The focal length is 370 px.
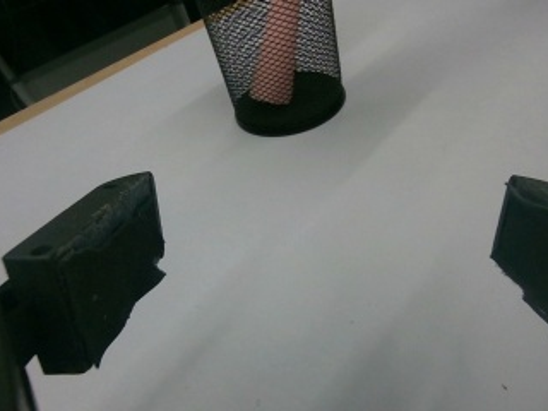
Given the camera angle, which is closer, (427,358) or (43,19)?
(427,358)

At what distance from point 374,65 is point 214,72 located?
15.0cm

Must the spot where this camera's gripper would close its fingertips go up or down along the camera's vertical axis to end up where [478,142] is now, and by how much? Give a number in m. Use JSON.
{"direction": "up", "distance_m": 0.038}

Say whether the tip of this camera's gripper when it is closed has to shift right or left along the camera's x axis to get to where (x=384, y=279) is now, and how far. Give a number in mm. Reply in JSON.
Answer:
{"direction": "right", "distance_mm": 29}

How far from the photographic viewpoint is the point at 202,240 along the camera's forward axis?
0.652 ft

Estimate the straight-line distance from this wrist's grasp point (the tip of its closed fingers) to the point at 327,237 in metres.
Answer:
0.071

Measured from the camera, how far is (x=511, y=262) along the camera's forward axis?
0.081 m

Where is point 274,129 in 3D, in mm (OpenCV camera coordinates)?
(1, -51, 251)

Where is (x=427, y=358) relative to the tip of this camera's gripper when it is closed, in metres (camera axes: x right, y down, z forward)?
(0.036, 0.053, 0.017)

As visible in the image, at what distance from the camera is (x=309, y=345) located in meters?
0.143

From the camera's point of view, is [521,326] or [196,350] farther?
[196,350]

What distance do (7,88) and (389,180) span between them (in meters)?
1.621

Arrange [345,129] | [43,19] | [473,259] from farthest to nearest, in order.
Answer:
[43,19] → [345,129] → [473,259]

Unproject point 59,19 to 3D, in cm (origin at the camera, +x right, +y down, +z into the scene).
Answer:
(-84.9, -73.8, 153.3)

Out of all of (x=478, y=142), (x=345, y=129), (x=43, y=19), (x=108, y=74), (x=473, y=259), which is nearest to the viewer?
(x=473, y=259)

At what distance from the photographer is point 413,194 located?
187 millimetres

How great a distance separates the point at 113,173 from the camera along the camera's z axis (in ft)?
0.879

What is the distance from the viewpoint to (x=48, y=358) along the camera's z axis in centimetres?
7.2

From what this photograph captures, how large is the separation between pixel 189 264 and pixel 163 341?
0.131 feet

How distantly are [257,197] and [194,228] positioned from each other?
0.039 metres

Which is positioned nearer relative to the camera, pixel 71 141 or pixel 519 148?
pixel 519 148

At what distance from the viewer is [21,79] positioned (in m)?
1.426

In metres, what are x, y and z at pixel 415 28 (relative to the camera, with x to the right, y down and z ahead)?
(0.130, -0.163, 0.332)

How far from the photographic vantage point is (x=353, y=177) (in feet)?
0.679

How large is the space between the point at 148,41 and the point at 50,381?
1.816 metres

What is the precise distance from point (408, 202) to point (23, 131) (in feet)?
1.147

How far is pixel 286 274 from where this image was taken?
0.556ft
